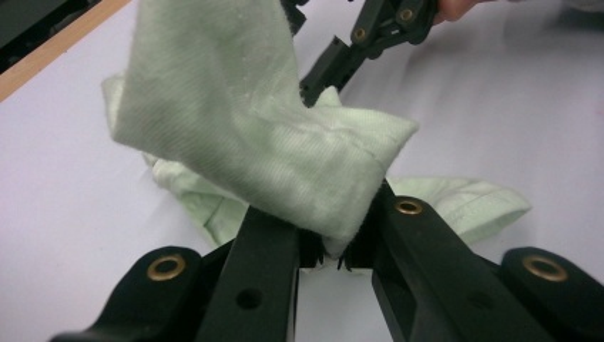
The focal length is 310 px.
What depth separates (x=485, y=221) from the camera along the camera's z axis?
15.0cm

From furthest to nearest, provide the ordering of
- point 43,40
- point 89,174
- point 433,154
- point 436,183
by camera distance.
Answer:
point 43,40 → point 89,174 → point 433,154 → point 436,183

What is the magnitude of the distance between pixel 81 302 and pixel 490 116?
287mm

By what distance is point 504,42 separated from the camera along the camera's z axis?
25.1 centimetres

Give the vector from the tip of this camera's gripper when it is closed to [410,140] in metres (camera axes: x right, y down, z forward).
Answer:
(0.065, -0.023, 0.100)

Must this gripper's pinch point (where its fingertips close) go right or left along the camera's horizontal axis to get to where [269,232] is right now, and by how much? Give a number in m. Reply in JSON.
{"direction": "left", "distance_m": 0.017}

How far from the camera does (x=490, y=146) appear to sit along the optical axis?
0.200m

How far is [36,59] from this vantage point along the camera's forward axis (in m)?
0.384

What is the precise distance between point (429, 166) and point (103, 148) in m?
0.249

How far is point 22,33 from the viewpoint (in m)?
1.362

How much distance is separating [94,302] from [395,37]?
0.740 ft

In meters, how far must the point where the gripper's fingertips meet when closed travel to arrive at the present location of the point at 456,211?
0.083

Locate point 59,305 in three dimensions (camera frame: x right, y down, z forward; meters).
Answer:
(-0.144, 0.080, 0.182)

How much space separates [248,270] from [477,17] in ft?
1.026

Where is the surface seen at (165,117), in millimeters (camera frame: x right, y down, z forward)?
(-27, -11, 62)

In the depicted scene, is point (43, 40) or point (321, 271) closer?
point (321, 271)

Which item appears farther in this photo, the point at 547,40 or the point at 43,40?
the point at 43,40

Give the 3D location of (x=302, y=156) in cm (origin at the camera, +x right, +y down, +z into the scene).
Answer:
(0.0, -0.4, 7.4)

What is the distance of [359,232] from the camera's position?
0.283 ft

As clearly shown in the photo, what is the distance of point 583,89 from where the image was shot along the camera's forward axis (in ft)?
0.702

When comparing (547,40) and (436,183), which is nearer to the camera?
(436,183)

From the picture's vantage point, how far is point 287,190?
0.073m

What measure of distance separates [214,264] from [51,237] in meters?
0.206

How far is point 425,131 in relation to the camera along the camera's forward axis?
213 millimetres

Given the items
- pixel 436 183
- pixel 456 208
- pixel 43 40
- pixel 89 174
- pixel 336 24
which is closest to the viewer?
pixel 456 208

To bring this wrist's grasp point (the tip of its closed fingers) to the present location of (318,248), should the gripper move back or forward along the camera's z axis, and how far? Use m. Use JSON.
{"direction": "back", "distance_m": 0.026}

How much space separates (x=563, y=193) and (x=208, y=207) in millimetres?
207
